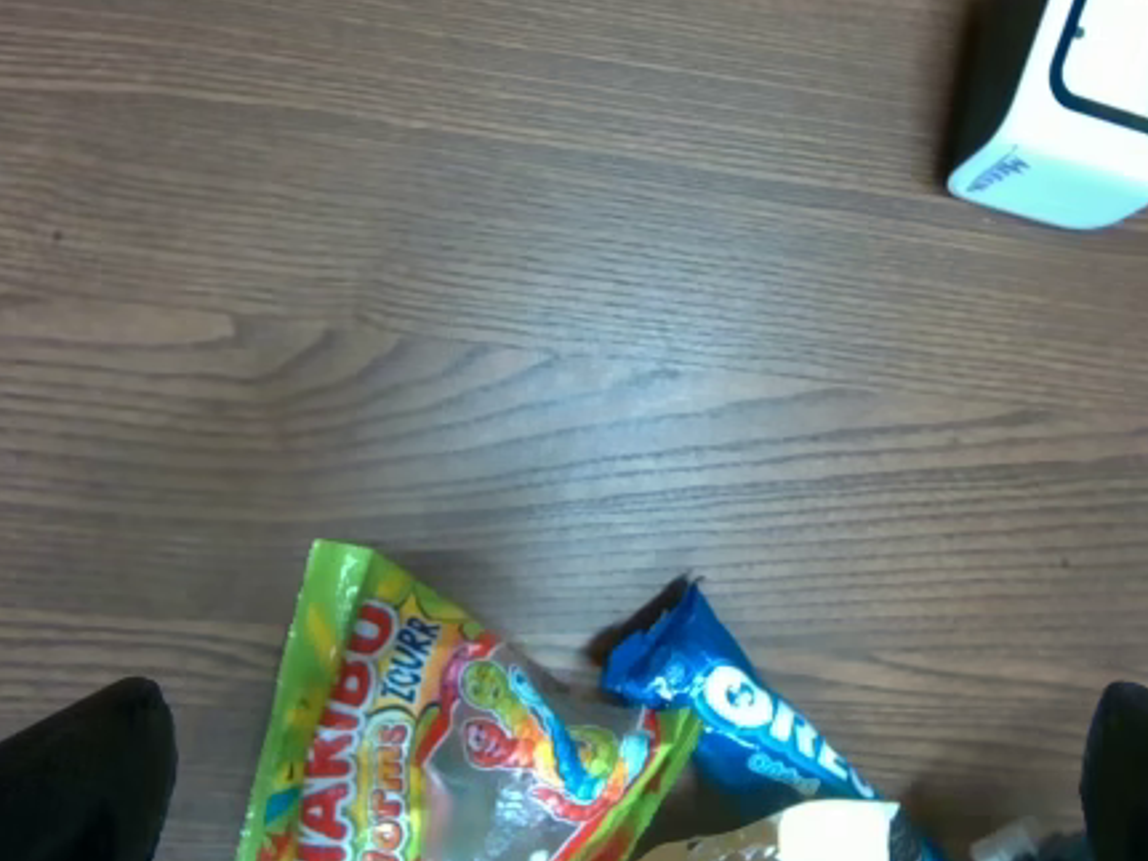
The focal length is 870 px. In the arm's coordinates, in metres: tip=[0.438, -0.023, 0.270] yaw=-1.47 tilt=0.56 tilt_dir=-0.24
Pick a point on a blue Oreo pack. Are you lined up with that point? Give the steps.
Blue Oreo pack: pixel (768, 763)
Where the gripper would land: (478, 544)
Offset right in the image ≈ 0.115 m
Offset up in the image ≈ -0.086 m
Image right, in the arm's axes = (cos(yaw), sin(yaw)) = (cos(-1.47), sin(-1.47)) = (0.101, -0.995)
Image up, in the arm's axes = (-sin(yaw), cos(yaw)) = (0.995, 0.101)
Move = offset right · image right + offset up · image up = 0.115 · (0.101, -0.995) + (-0.086) · (0.995, 0.101) = (-0.074, -0.123) m
New position = tip + move = (0.438, -0.023) + (-0.074, -0.123) = (0.364, -0.146) m
Length of the move = √((-0.074)² + (-0.123)²) = 0.144 m
Lined up (within 0.02 m)? 0.144 ≥ 0.02, so no
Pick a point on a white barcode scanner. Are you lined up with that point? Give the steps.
White barcode scanner: pixel (1120, 17)
Where the gripper would land: (478, 544)
Offset right in the image ≈ 0.245 m
Offset up in the image ≈ 0.215 m
Image right, in the arm's axes = (cos(yaw), sin(yaw)) = (cos(-1.47), sin(-1.47)) = (0.101, -0.995)
Image up, in the arm's axes = (-sin(yaw), cos(yaw)) = (0.995, 0.101)
Move = offset right · image right + offset up · image up = 0.245 · (0.101, -0.995) + 0.215 · (0.995, 0.101) = (0.239, -0.222) m
New position = tip + move = (0.438, -0.023) + (0.239, -0.222) = (0.677, -0.245) m
Length of the move = √(0.239² + (-0.222)²) = 0.326 m
Lined up (within 0.02 m)? 0.326 ≥ 0.02, so no
